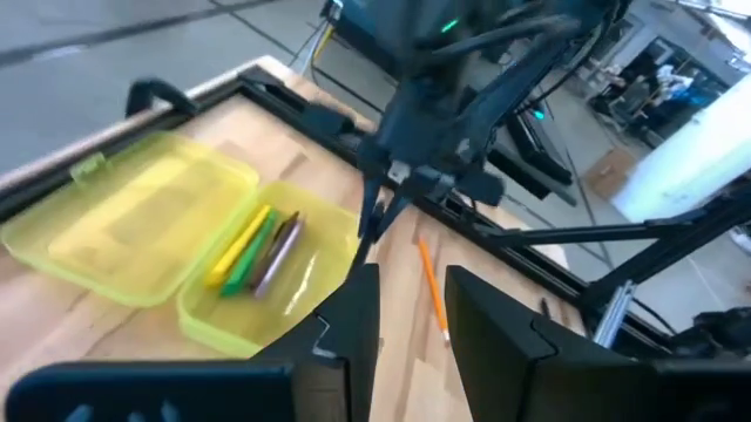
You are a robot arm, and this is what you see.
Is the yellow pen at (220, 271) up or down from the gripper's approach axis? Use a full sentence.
In the end effector's frame, pointing straight at the yellow pen at (220, 271) requires the gripper to move down.
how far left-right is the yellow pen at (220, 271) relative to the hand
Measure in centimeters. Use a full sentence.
The left-right offset of the yellow pen at (220, 271) with respect to the end effector is 17 centimeters left.
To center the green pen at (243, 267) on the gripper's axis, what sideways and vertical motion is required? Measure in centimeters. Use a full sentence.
To center the green pen at (243, 267) on the tool axis, the gripper moves 15 centimeters left and 13 centimeters down.
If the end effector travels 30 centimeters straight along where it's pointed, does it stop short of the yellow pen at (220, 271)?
No.
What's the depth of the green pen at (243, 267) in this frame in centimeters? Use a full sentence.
In this image, the depth of the green pen at (243, 267) is roughly 40 centimeters.
